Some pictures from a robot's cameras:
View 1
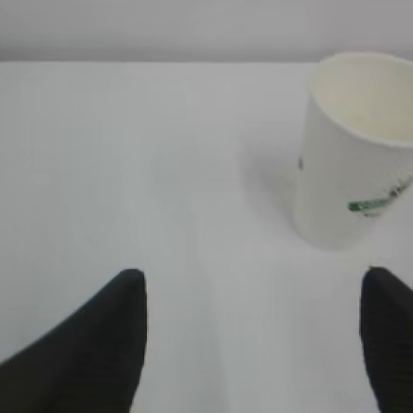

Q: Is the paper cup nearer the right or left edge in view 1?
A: right
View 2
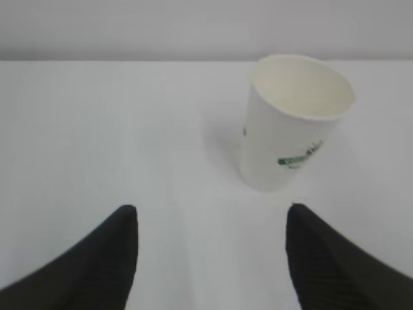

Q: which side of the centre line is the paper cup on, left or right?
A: right
